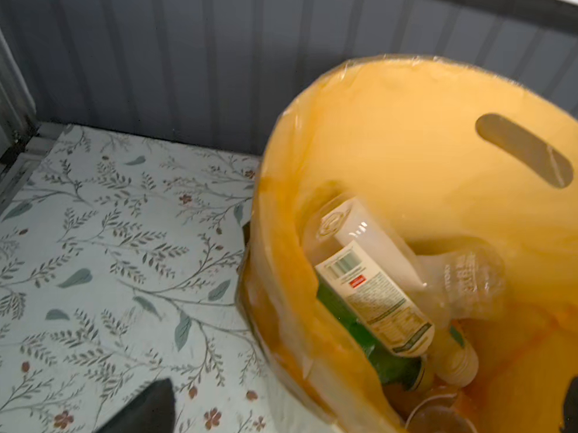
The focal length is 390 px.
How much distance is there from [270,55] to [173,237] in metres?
0.247

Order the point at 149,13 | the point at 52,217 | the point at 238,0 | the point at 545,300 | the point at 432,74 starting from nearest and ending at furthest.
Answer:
the point at 432,74
the point at 545,300
the point at 238,0
the point at 149,13
the point at 52,217

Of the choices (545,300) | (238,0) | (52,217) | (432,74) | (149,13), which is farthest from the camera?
(52,217)

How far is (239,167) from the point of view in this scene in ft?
1.975

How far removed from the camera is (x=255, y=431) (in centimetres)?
41.9

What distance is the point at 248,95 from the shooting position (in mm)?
559

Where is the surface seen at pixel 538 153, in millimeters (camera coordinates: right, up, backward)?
(207, 48, -292)

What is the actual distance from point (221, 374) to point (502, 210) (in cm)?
32.5

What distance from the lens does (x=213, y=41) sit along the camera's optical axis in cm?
50.0

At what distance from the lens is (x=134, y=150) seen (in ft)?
1.981

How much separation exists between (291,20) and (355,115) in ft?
0.736

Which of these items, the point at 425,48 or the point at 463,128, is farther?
the point at 425,48

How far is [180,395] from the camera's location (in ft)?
1.425

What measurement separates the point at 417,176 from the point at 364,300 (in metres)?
0.120

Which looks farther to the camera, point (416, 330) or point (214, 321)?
point (214, 321)

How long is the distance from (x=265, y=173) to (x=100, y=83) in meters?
0.470

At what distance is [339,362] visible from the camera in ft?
0.513

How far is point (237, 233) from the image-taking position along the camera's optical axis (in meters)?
0.540

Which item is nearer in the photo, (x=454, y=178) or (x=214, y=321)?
(x=454, y=178)

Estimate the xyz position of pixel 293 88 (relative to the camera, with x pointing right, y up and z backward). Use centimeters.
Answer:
(0.8, 16.6, -53.8)

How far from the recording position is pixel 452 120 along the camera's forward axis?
0.315 meters

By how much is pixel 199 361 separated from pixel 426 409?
9.78 inches

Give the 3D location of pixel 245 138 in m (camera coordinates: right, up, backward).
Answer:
(-0.062, 0.114, -0.623)
